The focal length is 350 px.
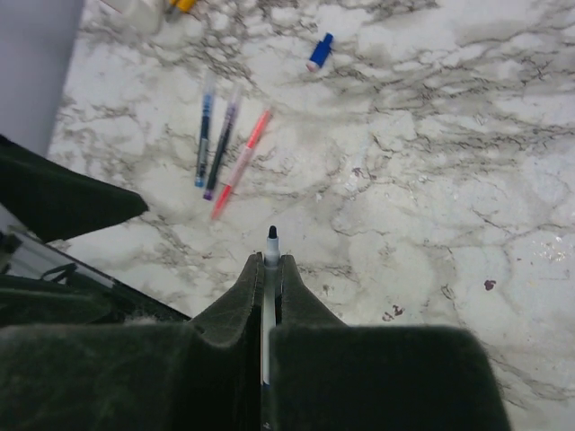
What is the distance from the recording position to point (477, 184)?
299mm

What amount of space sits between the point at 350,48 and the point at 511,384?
1.105 ft

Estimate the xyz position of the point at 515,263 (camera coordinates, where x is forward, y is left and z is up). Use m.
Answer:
(0.282, -0.182, -0.037)

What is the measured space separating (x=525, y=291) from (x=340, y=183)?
7.16 inches

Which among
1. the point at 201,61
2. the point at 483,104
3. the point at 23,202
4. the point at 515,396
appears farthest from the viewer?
the point at 201,61

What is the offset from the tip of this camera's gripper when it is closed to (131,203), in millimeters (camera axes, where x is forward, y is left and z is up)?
(55, 86, 28)

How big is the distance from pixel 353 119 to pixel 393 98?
0.140 ft

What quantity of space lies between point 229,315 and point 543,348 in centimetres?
29.1

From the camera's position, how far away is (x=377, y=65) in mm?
346

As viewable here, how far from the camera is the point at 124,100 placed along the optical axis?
50.2cm

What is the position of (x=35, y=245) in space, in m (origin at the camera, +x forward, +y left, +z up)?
(0.551, 0.403, -0.044)

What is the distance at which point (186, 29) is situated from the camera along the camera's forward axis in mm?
461

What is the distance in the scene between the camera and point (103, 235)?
496 millimetres

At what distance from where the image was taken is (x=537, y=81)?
0.286 m

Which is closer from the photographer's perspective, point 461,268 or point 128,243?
point 461,268

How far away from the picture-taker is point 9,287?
13.7 cm

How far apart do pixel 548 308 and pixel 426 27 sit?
267 millimetres

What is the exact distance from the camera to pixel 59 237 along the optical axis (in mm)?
217

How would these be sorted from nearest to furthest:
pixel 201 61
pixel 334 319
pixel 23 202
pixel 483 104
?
pixel 334 319 → pixel 23 202 → pixel 483 104 → pixel 201 61

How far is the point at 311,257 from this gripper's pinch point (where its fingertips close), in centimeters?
21.2

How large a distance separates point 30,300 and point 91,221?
0.077 meters

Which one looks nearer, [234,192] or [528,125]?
[528,125]

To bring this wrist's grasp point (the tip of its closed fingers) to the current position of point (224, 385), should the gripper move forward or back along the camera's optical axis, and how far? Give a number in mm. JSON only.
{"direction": "back", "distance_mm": 99}

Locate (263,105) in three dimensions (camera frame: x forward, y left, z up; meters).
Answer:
(0.399, 0.030, 0.128)

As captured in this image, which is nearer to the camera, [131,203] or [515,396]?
[131,203]

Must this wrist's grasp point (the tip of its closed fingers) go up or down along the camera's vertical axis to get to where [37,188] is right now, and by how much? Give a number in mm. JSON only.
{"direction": "up", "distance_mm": 36}

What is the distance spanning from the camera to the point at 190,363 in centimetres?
3.9
